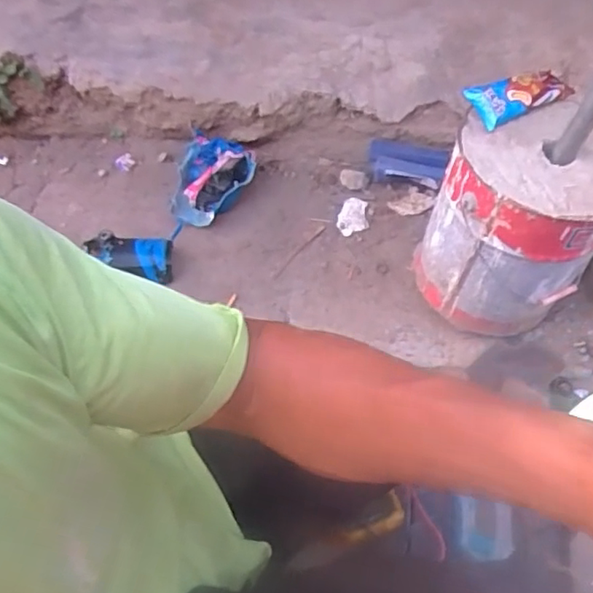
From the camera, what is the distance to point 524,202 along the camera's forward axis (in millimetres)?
821

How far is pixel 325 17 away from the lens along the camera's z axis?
4.464ft

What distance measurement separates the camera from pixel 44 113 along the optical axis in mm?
1416

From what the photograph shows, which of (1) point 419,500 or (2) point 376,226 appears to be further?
(2) point 376,226

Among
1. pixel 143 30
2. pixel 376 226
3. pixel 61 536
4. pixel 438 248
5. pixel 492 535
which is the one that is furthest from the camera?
pixel 143 30

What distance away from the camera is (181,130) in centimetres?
140.1

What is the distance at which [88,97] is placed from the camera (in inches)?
56.60

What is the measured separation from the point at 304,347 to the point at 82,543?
171 mm

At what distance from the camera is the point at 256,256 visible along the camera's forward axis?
120.5 cm

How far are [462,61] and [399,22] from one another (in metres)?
0.202

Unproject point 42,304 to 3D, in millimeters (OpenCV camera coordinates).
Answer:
(-124, 4, 280)

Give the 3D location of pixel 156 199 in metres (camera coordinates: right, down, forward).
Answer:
(-0.311, -0.215, 1.276)

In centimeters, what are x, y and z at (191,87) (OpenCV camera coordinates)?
(-24.8, -49.4, 134.8)

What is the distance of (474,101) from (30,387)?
0.849 meters

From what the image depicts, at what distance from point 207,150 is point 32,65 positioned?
18.81 inches

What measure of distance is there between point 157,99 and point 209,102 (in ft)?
0.427

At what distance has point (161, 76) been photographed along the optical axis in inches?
53.98

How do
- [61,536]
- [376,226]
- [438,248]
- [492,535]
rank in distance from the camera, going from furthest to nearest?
[376,226] > [438,248] > [492,535] > [61,536]

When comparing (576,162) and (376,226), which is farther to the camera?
(376,226)

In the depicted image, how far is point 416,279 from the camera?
3.795ft

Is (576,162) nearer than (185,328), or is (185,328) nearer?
(185,328)

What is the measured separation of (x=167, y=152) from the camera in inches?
56.33

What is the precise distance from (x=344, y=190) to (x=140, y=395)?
3.559 feet
